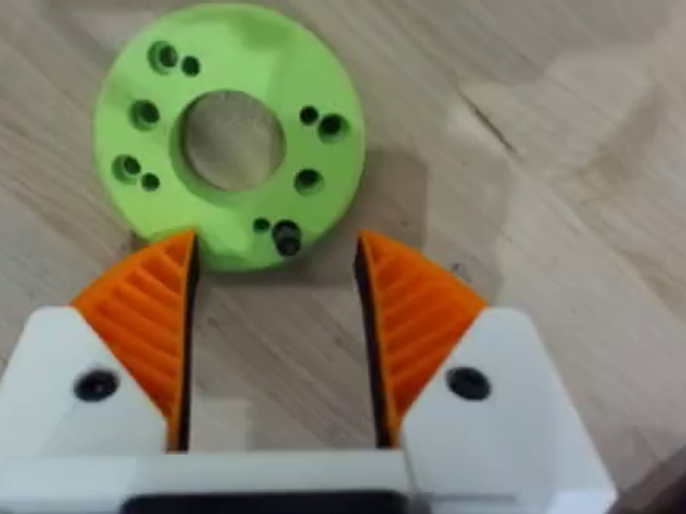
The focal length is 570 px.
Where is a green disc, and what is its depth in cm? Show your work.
Location: (218, 46)
Edge pixels: (107, 76), (354, 193)
Span in pixels = sqrt((354 - 107)^2 + (193 - 76)^2) = 273 px
Actual span: about 8.7 cm
Depth = focal length * actual span / span in pixels = 570 * 8.7 / 273 = 18.2 cm
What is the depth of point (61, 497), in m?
0.106
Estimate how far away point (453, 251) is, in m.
0.216
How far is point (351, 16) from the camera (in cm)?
18.9
